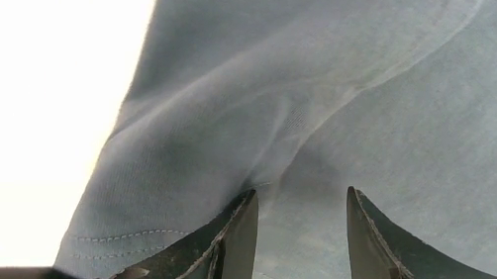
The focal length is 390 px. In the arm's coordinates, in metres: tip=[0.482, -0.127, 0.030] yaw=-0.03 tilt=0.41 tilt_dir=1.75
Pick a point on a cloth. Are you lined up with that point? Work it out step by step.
Cloth: at (416, 57)
Where the gripper would land: (303, 176)
Error right in the image ~ 0.041 m
Error up in the image ~ 0.050 m
Image right, in the arm's axes = (cos(yaw), sin(yaw)) = (cos(-0.03), sin(-0.03)) = (1.000, -0.030)
Image up, in the arm's axes = (-sin(yaw), cos(yaw)) = (0.030, 1.000)
Move = error right * image right + error up * image up = 0.041 * (1.000, -0.030) + 0.050 * (0.030, 1.000) = (0.043, 0.049) m
Goal = tip + move = (0.482, -0.127) + (0.043, 0.049) = (0.525, -0.078) m
Length of the move = sqrt(0.043**2 + 0.049**2) = 0.065 m
Lined up (within 0.02 m)? 0.065 >= 0.02, so no
